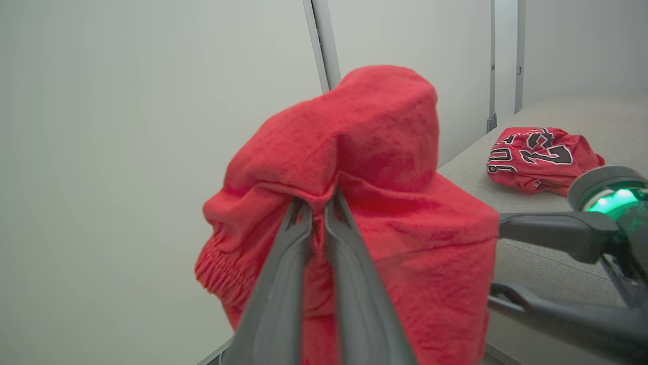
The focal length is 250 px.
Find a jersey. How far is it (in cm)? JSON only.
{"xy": [541, 159], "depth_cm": 41.3}
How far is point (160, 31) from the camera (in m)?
0.436
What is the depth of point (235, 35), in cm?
51.6
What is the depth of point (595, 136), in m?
0.560
